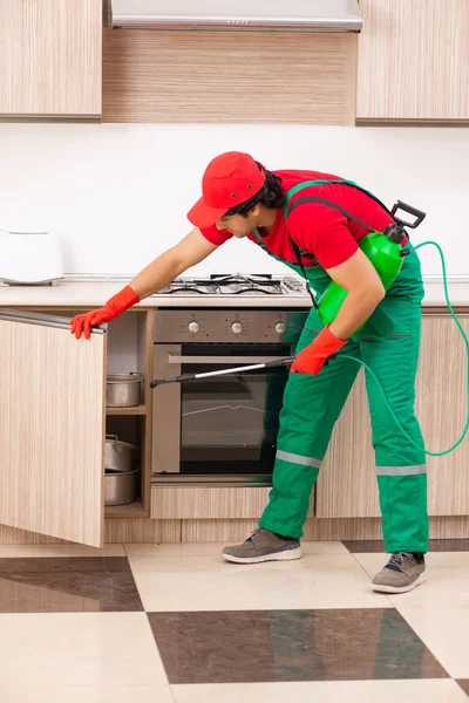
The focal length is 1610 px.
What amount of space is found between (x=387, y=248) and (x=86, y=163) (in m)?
1.88

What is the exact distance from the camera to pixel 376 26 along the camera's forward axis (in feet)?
18.2

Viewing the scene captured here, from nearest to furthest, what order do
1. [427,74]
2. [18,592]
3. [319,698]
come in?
[319,698] → [18,592] → [427,74]

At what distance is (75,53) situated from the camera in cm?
539

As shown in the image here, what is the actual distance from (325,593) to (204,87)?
6.99ft

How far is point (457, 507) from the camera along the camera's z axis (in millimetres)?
5585

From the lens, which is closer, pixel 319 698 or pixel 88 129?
pixel 319 698

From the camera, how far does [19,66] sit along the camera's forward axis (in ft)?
17.7

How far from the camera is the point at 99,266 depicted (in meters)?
6.13

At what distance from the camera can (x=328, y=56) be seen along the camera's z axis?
238 inches

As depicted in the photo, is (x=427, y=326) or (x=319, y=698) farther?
(x=427, y=326)

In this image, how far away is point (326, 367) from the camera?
16.6 ft

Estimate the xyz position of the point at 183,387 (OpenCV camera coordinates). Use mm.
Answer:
(-169, 119, 5346)

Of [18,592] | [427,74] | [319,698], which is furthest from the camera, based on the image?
[427,74]

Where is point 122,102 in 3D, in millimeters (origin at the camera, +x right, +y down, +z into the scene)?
(-418, -930, 6007)

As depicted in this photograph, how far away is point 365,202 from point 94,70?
126cm

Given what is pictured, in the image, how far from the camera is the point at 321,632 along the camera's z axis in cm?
435

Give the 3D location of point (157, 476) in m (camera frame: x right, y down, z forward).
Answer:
(-0.26, 0.42, 5.40)

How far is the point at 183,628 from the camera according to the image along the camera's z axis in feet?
14.3

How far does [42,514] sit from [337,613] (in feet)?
3.41

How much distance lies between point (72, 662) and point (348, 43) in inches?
114

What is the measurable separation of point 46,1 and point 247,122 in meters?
1.06
